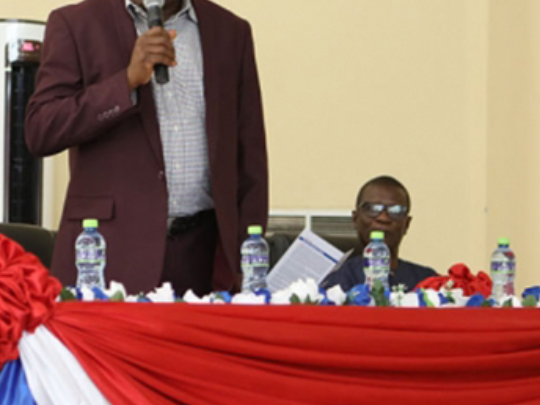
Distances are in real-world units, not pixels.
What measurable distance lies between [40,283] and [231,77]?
1.06m

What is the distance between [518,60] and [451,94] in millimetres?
364

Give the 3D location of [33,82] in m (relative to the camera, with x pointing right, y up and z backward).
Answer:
(-0.93, 0.48, -6.11)

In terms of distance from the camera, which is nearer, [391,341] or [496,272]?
[391,341]

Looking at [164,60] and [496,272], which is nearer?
[164,60]

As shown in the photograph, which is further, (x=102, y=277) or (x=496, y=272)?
(x=496, y=272)

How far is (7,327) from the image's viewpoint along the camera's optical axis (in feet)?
7.48

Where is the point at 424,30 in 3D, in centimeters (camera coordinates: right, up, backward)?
(65, 73, -675)

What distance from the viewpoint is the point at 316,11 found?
6747 mm

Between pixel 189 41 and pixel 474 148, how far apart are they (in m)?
3.63

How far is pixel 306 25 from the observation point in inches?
266

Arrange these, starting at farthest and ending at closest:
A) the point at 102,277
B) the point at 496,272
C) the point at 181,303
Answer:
the point at 496,272 > the point at 102,277 > the point at 181,303

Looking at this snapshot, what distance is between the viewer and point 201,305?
2.47m

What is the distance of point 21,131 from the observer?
6093mm

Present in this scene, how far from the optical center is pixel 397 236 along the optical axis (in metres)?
4.62

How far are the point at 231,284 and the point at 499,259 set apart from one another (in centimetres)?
84

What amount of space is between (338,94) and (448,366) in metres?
4.05

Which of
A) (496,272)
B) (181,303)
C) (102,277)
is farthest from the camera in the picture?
(496,272)

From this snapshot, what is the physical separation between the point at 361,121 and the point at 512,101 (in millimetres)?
658

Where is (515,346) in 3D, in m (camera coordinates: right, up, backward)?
(0.45, -0.26, -2.90)

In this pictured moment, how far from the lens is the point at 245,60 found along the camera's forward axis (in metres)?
3.36

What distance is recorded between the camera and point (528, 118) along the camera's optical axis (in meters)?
6.89

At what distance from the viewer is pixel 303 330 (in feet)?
8.39
